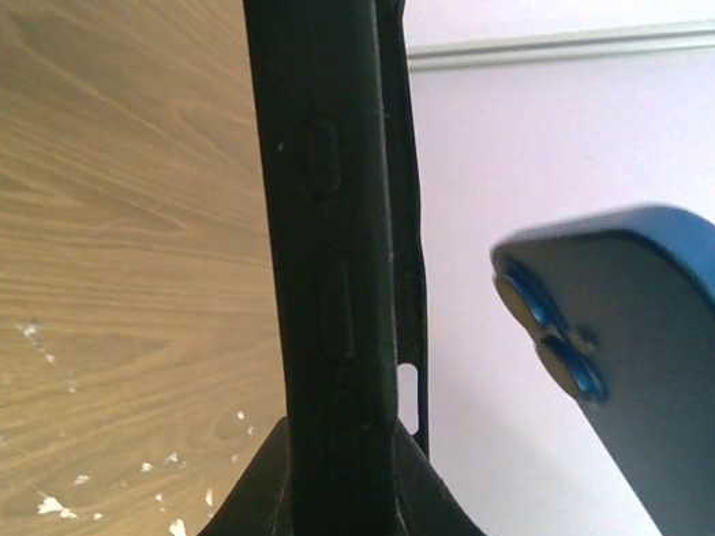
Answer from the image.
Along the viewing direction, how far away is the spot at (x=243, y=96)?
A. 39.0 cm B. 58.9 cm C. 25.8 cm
A

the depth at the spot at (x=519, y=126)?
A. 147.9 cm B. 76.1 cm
B

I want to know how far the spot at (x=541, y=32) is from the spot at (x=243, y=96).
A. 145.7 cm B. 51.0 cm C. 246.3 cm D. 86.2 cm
B

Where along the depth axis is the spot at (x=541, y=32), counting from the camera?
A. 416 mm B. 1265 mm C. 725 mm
C

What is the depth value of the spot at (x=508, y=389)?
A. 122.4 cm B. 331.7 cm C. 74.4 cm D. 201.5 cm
C

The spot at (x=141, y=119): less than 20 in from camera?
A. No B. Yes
B

